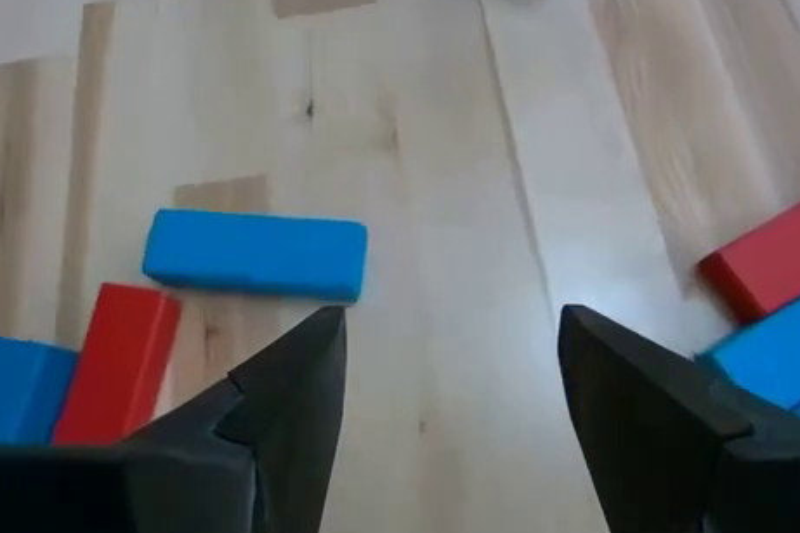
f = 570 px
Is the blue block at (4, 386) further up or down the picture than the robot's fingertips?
down
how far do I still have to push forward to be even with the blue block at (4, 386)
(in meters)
0.046
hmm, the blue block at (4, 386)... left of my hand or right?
left
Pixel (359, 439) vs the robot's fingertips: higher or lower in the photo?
lower
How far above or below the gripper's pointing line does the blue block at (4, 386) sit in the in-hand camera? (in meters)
0.046 down
